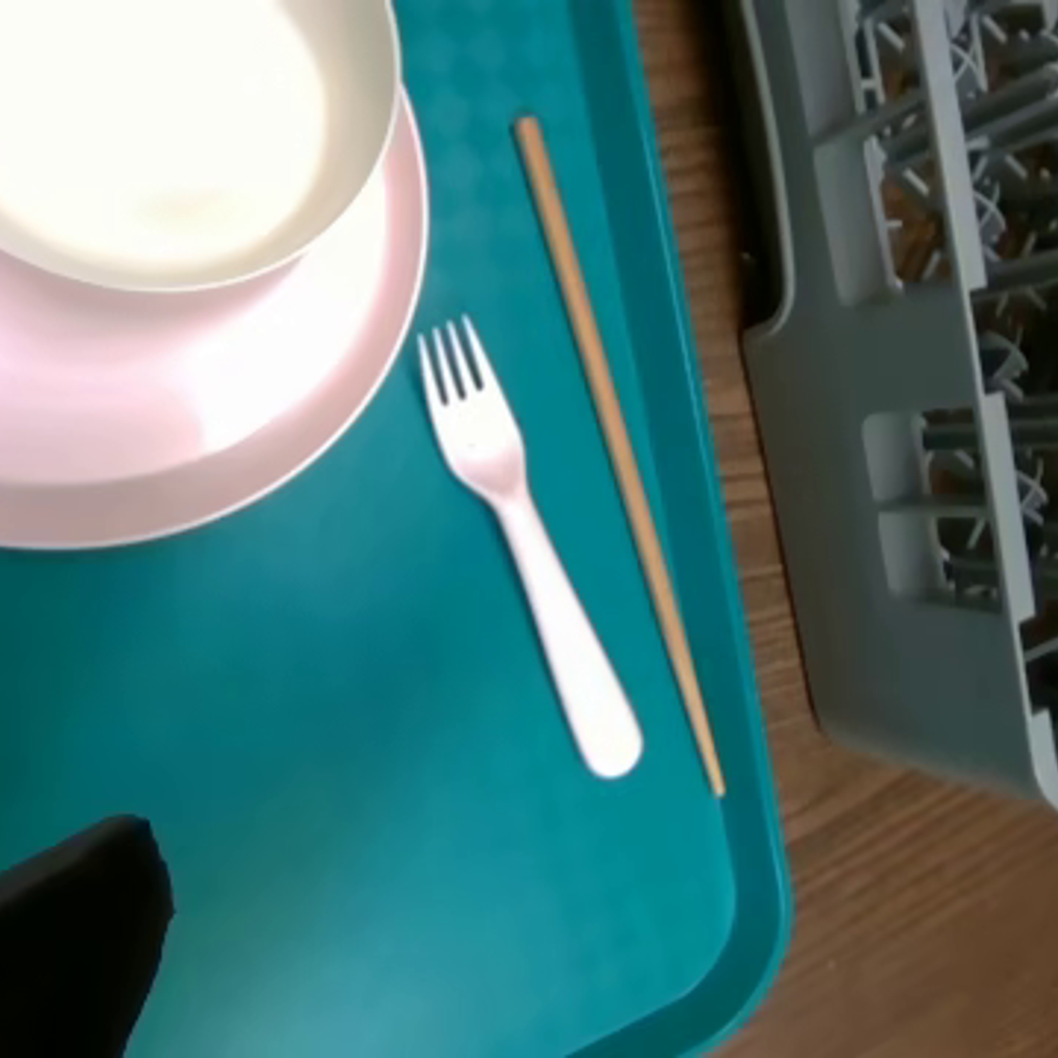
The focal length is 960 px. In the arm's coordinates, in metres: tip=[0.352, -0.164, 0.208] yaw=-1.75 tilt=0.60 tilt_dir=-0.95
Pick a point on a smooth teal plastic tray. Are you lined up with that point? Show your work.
Smooth teal plastic tray: pixel (257, 680)
Spot straight below the gripper: (318, 614)
Error right in the picture ≈ -0.017 m
Error up in the picture ≈ -0.018 m
Picture right, in the arm's axes = (cos(yaw), sin(yaw)) = (cos(-1.75), sin(-1.75)) = (-0.178, -0.984)
Picture up, in the arm's axes = (-sin(yaw), cos(yaw)) = (0.984, -0.178)
Move = error right * picture right + error up * picture up = -0.017 * (-0.178, -0.984) + (-0.018) * (0.984, -0.178) = (-0.015, 0.020) m
Target = tip + move = (0.352, -0.164) + (-0.015, 0.020) = (0.337, -0.144) m
Length of the move = sqrt((-0.015)^2 + 0.020^2) = 0.025 m
Lined up (within 0.02 m)? 0.025 >= 0.02, so no
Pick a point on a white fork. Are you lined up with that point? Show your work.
White fork: pixel (480, 439)
Spot straight below the gripper: (318, 614)
Error right in the picture ≈ 0.048 m
Error up in the picture ≈ 0.054 m
Picture right, in the arm's axes = (cos(yaw), sin(yaw)) = (cos(-1.75), sin(-1.75)) = (-0.178, -0.984)
Picture up, in the arm's axes = (-sin(yaw), cos(yaw)) = (0.984, -0.178)
Move = error right * picture right + error up * picture up = 0.048 * (-0.178, -0.984) + 0.054 * (0.984, -0.178) = (0.045, -0.057) m
Target = tip + move = (0.352, -0.164) + (0.045, -0.057) = (0.397, -0.221) m
Length of the move = sqrt(0.045^2 + (-0.057)^2) = 0.073 m
Lined up (within 0.02 m)? 0.073 >= 0.02, so no
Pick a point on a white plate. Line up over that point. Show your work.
White plate: pixel (22, 409)
Spot straight below the gripper: (318, 614)
Error right in the picture ≈ -0.076 m
Error up in the picture ≈ 0.058 m
Picture right, in the arm's axes = (cos(yaw), sin(yaw)) = (cos(-1.75), sin(-1.75)) = (-0.178, -0.984)
Picture up, in the arm's axes = (-sin(yaw), cos(yaw)) = (0.984, -0.178)
Move = error right * picture right + error up * picture up = -0.076 * (-0.178, -0.984) + 0.058 * (0.984, -0.178) = (0.071, 0.064) m
Target = tip + move = (0.352, -0.164) + (0.071, 0.064) = (0.423, -0.100) m
Length of the move = sqrt(0.071^2 + 0.064^2) = 0.096 m
Lined up before moving (within 0.02 m)? 0.096 >= 0.02, so no
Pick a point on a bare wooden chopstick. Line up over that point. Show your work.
Bare wooden chopstick: pixel (533, 142)
Spot straight below the gripper: (318, 614)
Error right in the picture ≈ 0.065 m
Error up in the picture ≈ 0.148 m
Picture right, in the arm's axes = (cos(yaw), sin(yaw)) = (cos(-1.75), sin(-1.75)) = (-0.178, -0.984)
Picture up, in the arm's axes = (-sin(yaw), cos(yaw)) = (0.984, -0.178)
Move = error right * picture right + error up * picture up = 0.065 * (-0.178, -0.984) + 0.148 * (0.984, -0.178) = (0.134, -0.090) m
Target = tip + move = (0.352, -0.164) + (0.134, -0.090) = (0.486, -0.254) m
Length of the move = sqrt(0.134^2 + (-0.090)^2) = 0.161 m
Lined up before moving (within 0.02 m)? 0.161 >= 0.02, so no
